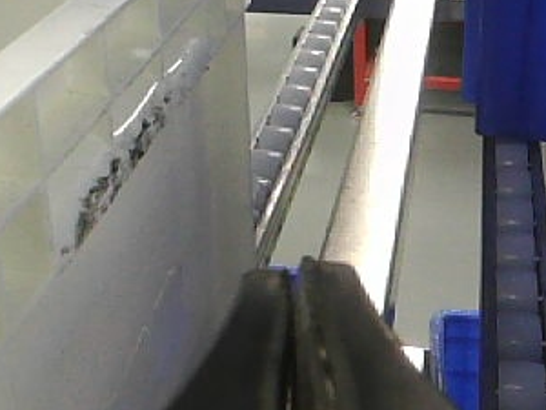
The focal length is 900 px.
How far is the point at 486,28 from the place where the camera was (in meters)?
0.600

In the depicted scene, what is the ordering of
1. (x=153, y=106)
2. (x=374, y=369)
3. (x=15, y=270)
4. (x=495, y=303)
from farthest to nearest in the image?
(x=495, y=303) → (x=153, y=106) → (x=15, y=270) → (x=374, y=369)

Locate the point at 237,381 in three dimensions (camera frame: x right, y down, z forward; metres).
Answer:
(-0.003, 0.017, 0.092)

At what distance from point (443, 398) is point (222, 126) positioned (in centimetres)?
27.3

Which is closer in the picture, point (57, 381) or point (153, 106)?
point (57, 381)

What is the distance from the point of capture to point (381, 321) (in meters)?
0.103

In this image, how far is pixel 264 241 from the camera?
0.501 meters

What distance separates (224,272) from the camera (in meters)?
0.387

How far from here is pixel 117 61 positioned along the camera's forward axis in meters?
0.235

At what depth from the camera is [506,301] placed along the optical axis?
49.5 centimetres

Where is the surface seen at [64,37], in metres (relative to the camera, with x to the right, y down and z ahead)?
(-0.048, -0.039, 0.207)

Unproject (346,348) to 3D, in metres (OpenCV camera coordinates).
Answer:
(0.008, 0.015, 0.095)

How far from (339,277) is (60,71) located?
116 millimetres

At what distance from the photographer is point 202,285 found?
35.2 cm

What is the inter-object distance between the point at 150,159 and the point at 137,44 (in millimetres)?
41

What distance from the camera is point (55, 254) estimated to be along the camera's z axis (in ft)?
0.710

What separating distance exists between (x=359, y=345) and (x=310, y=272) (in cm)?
2.2

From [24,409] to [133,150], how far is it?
77 millimetres

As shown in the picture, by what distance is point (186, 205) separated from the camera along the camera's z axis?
12.55 inches

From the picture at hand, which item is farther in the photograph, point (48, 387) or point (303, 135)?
point (303, 135)

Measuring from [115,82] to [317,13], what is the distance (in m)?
0.741

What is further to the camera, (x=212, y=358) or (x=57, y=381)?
(x=57, y=381)

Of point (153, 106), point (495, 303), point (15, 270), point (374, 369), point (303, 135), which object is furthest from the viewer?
point (303, 135)
